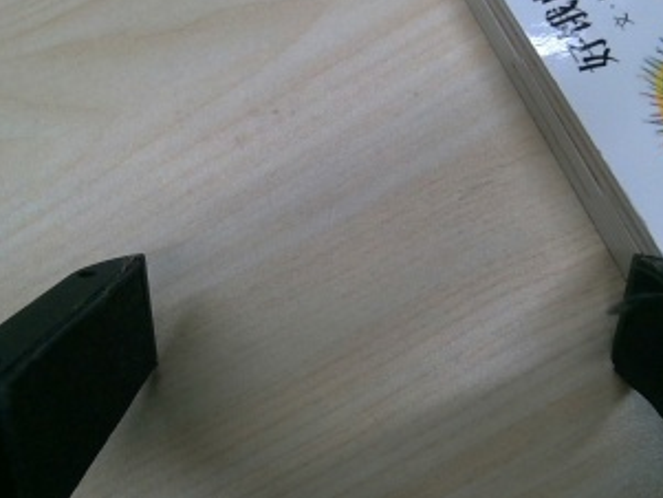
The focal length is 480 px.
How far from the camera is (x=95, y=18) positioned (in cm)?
12.1

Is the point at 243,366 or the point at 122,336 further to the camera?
the point at 243,366

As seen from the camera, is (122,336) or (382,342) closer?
(122,336)

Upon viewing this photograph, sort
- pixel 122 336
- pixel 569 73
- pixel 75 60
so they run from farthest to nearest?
pixel 75 60
pixel 569 73
pixel 122 336

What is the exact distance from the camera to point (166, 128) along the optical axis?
0.371ft

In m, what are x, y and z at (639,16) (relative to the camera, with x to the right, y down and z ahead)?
(0.065, -0.049, 0.099)

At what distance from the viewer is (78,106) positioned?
0.116 metres

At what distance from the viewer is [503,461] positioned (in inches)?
3.62

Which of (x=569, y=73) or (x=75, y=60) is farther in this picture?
(x=75, y=60)

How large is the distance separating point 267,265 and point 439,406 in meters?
0.046

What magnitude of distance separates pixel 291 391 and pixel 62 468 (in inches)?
1.73

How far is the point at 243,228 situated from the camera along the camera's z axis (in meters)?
0.106

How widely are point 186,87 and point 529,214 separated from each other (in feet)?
0.278

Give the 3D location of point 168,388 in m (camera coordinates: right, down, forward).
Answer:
(-0.034, 0.029, 0.099)

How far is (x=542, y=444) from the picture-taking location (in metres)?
0.092

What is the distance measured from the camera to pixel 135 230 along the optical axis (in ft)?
0.353

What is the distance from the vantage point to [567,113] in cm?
9.9

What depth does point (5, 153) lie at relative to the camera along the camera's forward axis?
11.4cm

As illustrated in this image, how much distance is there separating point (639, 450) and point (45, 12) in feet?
0.554

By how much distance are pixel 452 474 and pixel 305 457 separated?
0.029 metres

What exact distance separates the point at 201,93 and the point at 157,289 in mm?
47

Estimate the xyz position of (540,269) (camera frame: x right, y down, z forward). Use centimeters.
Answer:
(4.4, 0.4, 10.0)

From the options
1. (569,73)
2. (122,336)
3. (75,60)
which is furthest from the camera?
(75,60)
